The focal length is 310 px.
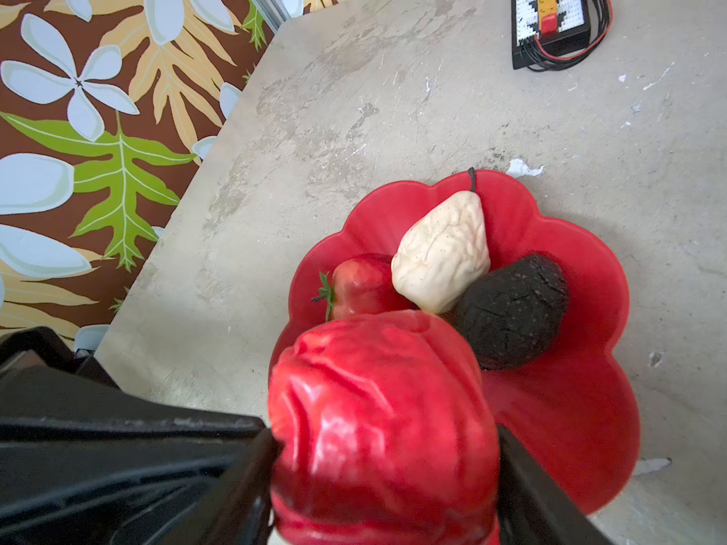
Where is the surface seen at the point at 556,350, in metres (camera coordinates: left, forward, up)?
(-0.124, 0.191, -0.047)

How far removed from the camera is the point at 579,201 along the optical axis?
9.35 inches

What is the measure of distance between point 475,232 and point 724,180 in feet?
0.555

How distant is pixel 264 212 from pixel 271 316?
0.153 metres

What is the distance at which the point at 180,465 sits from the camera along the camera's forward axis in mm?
89

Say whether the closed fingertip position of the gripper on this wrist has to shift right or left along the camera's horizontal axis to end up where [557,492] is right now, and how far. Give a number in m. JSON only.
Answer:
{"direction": "right", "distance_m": 0.039}

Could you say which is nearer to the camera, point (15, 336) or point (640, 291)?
point (15, 336)

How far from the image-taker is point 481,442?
7.3cm

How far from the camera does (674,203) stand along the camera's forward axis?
0.673ft

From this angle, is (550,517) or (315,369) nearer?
(550,517)

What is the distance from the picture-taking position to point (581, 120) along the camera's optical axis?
261 mm

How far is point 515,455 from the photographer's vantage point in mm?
77

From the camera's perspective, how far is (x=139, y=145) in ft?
1.835

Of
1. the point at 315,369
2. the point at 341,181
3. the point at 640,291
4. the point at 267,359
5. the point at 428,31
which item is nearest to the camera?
the point at 315,369

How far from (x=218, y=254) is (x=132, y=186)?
0.251 m

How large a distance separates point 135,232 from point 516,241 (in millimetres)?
643

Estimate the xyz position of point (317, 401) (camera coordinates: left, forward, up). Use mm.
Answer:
(11, 78, -30)

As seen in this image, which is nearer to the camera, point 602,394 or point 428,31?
point 602,394

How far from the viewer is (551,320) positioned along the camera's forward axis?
17.8 centimetres

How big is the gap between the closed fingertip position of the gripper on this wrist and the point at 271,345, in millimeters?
272

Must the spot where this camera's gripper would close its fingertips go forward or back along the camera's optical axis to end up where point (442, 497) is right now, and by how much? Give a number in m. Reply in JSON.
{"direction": "back", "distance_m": 0.026}

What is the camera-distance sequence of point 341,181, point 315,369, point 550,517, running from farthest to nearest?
point 341,181
point 315,369
point 550,517

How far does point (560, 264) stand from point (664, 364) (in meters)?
0.082

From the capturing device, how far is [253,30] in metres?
0.673

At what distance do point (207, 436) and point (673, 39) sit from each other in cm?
41.7

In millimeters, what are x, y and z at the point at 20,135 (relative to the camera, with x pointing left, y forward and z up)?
(477, 453, 179)

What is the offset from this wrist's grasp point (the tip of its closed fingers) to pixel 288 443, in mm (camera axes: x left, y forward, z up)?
(23, -16, 10)
